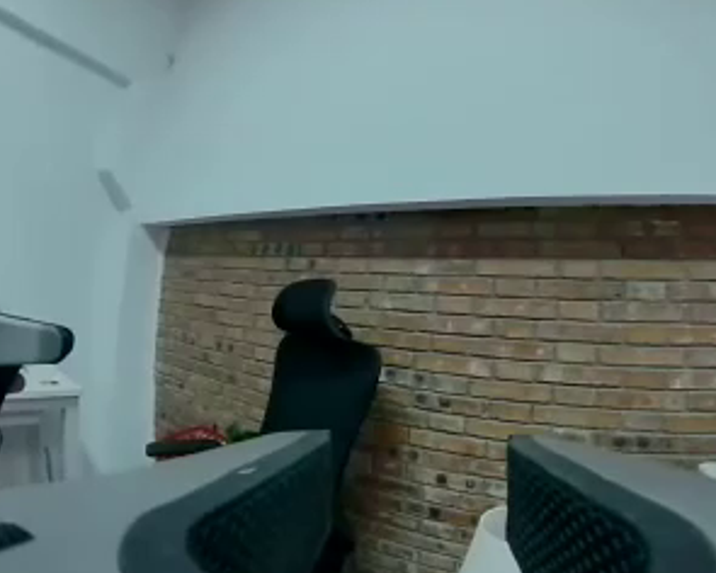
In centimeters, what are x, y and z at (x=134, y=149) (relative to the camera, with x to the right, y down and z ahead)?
(-122.7, -71.0, 181.9)

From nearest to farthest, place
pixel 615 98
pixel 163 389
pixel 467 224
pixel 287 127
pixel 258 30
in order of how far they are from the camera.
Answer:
pixel 615 98
pixel 467 224
pixel 287 127
pixel 258 30
pixel 163 389

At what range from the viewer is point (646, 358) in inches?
31.38

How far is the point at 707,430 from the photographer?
68.8 centimetres

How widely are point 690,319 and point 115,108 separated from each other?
8.544 feet

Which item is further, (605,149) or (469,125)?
(469,125)

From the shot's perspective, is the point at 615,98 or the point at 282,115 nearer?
the point at 615,98

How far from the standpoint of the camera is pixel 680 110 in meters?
0.68

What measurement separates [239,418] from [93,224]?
1163 millimetres

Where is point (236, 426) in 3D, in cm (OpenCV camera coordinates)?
(-47.4, 53.7, 139.4)

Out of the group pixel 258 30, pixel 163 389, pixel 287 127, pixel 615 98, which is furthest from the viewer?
pixel 163 389

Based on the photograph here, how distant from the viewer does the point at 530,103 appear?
0.89 m

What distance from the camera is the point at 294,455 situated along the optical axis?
8.6 centimetres

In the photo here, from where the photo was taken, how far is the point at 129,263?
1800mm

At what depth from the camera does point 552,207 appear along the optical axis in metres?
0.96

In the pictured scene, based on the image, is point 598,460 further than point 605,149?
No

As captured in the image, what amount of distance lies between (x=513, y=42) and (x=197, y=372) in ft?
5.92

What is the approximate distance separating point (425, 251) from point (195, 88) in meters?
1.53

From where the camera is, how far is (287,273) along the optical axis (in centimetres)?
144.2

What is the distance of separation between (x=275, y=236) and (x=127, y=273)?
2.957ft

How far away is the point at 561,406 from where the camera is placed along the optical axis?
0.90 m

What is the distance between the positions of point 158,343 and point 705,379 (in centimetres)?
222.8

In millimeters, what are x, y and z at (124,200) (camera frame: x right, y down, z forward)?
(-1222, -423, 1783)
